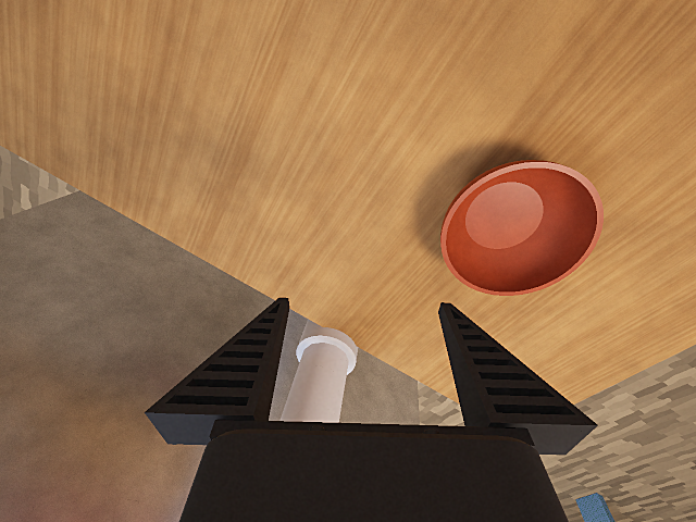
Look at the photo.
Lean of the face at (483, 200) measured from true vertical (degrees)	89
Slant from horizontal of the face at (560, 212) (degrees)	48
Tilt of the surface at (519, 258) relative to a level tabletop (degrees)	47
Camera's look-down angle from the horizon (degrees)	58
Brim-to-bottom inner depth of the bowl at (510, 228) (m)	0.05
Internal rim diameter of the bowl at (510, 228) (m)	0.13
